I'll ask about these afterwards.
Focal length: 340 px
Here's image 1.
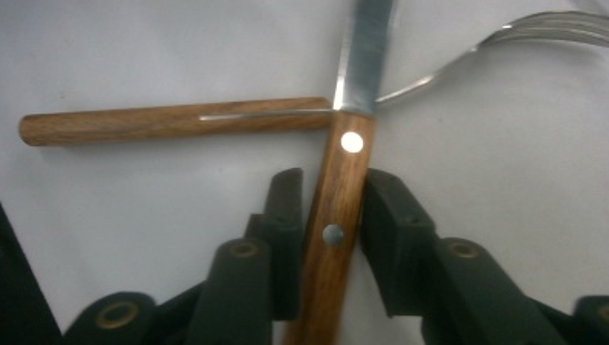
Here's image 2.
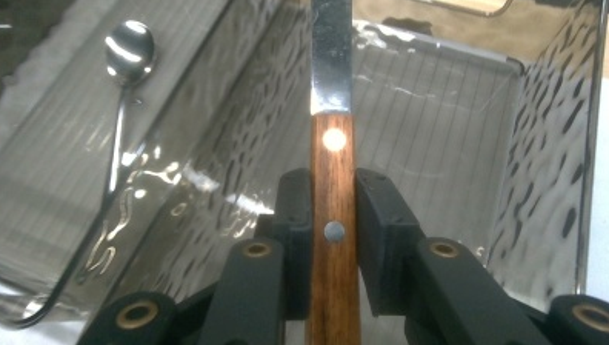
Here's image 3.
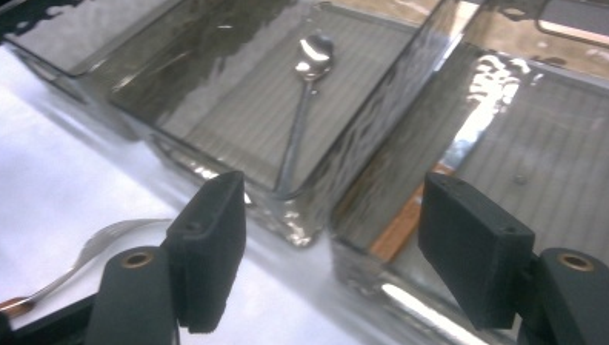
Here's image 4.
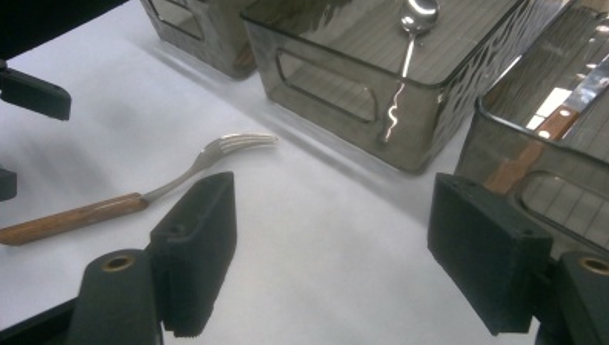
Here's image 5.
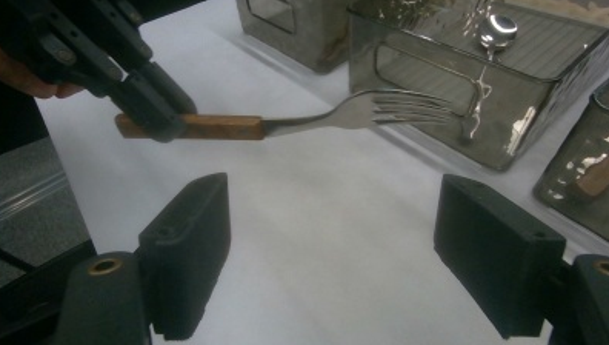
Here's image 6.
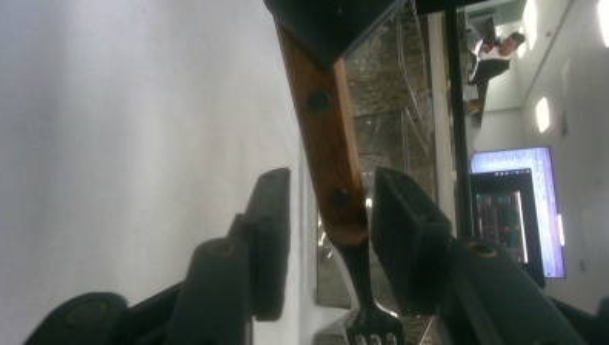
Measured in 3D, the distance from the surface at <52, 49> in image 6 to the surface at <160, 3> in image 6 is 56 millimeters.
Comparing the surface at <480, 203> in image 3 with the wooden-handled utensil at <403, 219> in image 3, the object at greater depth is the wooden-handled utensil at <403, 219> in image 3.
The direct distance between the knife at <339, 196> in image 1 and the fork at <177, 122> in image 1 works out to 58 millimeters.
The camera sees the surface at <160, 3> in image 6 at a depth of 142 millimeters.
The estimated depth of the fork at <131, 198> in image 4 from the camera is 228 millimeters.
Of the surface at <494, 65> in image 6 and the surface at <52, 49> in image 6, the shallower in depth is the surface at <52, 49> in image 6.
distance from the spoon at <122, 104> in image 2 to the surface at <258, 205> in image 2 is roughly 131 millimeters
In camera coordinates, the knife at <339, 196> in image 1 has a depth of 84 millimeters.
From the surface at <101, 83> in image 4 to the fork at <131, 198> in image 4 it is 181 millimeters.
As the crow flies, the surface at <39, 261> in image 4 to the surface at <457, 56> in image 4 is 357 millimeters.
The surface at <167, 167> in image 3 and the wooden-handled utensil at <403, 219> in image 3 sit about 192 millimeters from each other.
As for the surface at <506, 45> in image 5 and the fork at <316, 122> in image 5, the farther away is the surface at <506, 45> in image 5.
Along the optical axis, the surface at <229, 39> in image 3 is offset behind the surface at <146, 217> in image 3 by 64 millimeters.
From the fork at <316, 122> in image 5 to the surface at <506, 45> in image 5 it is 251 millimeters.
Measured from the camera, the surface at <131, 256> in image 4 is 66 millimeters away.
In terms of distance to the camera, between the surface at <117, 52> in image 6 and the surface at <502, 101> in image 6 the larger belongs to the surface at <502, 101> in image 6.
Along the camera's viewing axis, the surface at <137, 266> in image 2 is 127 millimeters out.
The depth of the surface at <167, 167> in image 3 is 278 millimeters.
